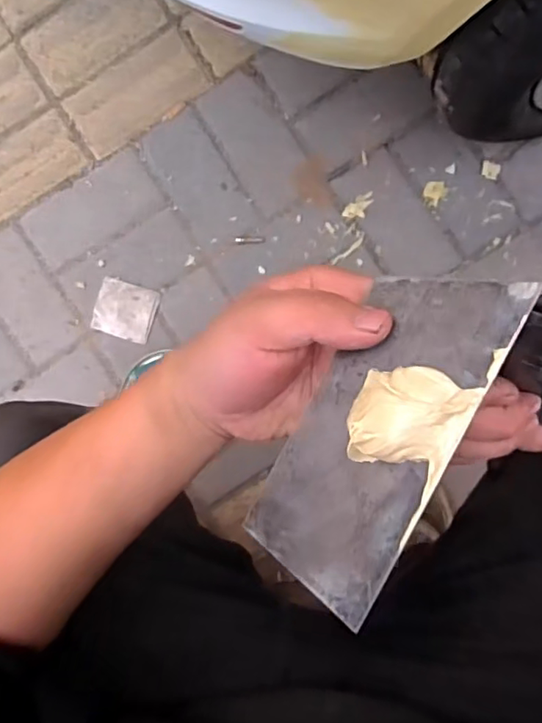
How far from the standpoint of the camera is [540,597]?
1.338ft

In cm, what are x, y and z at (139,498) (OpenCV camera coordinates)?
(-7.4, 7.7, 32.6)

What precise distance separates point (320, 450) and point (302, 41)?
336 millimetres

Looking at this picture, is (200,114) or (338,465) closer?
(338,465)

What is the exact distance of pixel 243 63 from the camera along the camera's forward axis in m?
0.810

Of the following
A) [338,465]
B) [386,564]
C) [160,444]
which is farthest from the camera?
[160,444]

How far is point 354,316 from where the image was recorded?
24.4 cm

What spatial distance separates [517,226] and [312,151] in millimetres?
299

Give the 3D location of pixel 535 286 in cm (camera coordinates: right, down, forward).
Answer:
(9.5, -2.7, 21.2)

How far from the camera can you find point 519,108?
0.624 m

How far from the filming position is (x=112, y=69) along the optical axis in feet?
2.642

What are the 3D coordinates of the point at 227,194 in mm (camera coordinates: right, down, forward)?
(-61, -234, 819)

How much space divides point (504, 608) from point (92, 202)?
0.701 metres

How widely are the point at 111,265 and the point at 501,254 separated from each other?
54.2cm

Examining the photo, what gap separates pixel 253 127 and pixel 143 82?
6.41 inches

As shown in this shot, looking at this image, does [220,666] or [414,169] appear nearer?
[220,666]

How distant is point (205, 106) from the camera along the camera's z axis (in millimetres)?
812

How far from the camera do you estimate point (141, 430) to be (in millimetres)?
311

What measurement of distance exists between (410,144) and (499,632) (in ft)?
2.085

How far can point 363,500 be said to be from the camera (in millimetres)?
225

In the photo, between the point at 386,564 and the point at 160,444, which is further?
the point at 160,444

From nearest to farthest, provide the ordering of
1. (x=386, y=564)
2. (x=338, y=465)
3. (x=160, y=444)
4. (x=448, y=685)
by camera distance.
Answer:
(x=386, y=564) → (x=338, y=465) → (x=160, y=444) → (x=448, y=685)

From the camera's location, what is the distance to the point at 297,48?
1.470 feet
